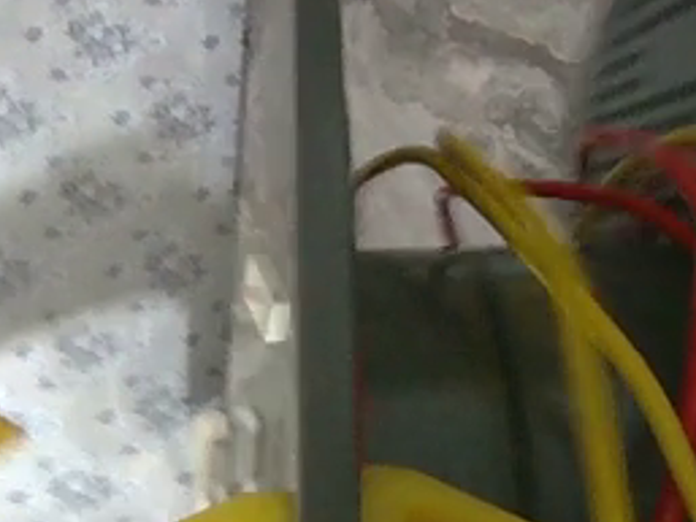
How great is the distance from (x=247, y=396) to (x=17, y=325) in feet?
0.588

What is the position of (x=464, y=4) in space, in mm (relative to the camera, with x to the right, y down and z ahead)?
(52, -115, 465)

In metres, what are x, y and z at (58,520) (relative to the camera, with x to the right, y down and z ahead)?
(-0.223, 0.198, 0.834)

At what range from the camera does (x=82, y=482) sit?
0.833 meters

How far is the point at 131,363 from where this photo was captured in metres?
0.822

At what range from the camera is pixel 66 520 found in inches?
32.95

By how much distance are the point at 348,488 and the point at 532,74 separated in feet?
1.234

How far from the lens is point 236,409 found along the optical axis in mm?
737

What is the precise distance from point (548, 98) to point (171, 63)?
422 mm

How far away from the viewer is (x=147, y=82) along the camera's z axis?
30.13 inches

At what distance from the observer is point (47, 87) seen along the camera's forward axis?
2.418 ft

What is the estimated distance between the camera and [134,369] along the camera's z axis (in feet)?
2.706

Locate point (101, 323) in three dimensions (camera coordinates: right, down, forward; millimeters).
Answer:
(-186, 46, 803)

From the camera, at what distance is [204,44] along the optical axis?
2.541 feet

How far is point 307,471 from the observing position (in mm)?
64

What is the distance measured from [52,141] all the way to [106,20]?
0.096 m
